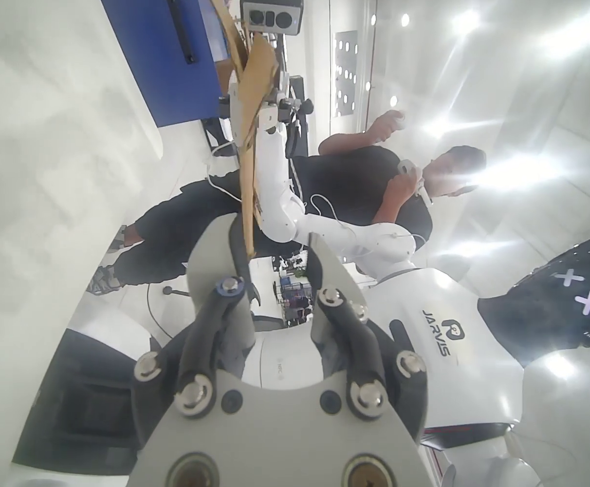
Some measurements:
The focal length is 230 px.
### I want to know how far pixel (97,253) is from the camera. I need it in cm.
Approx. 30.8 cm

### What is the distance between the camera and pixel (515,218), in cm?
Approx. 382.2 cm

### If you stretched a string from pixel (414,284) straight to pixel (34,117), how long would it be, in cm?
Approx. 61.2 cm

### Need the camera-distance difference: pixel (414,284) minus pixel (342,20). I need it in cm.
Approx. -509.2 cm

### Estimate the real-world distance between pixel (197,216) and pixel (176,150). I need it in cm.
Approx. 168.5 cm

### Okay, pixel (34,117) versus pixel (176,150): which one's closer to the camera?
Pixel (34,117)

